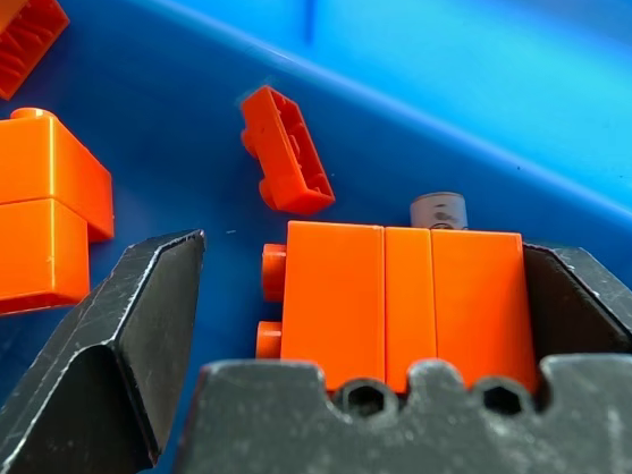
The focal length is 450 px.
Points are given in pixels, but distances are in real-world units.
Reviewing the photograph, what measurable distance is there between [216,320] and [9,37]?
9.2 centimetres

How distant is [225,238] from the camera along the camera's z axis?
11.4 centimetres

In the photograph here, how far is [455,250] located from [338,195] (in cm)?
3.9

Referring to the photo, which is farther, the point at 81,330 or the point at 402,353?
the point at 402,353

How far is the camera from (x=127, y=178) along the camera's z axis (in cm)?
11.8

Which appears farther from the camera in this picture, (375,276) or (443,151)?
(443,151)

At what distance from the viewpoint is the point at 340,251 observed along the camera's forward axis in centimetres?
8.7

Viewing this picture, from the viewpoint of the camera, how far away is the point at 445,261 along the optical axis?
87 millimetres

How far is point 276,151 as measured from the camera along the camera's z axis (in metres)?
0.106

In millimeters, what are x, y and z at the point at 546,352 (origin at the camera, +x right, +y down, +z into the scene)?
(42, 21, 81)

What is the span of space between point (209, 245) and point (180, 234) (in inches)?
0.82

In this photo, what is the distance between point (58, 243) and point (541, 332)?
0.093 metres

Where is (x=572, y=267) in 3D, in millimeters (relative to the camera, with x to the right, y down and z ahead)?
(45, 5, 79)

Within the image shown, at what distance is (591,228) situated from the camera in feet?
0.379

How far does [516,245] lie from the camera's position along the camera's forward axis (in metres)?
0.089

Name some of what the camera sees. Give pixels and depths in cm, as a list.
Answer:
- battery (439, 210): 10.7 cm

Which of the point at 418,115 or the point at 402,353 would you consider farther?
the point at 418,115

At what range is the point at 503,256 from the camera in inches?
3.46
